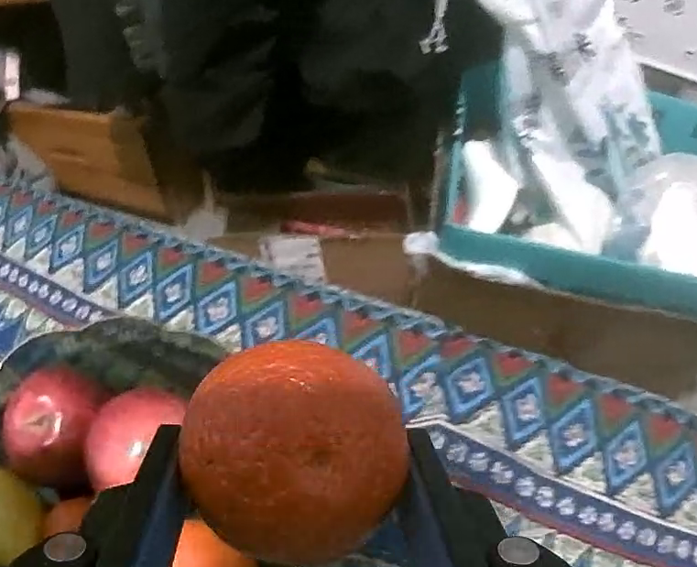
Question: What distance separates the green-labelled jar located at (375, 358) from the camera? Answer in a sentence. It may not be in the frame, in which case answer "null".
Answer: null

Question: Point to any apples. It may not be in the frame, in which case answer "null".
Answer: (81, 424)

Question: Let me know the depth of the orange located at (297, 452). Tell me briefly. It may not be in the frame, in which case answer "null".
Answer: 3.5 inches from the camera.

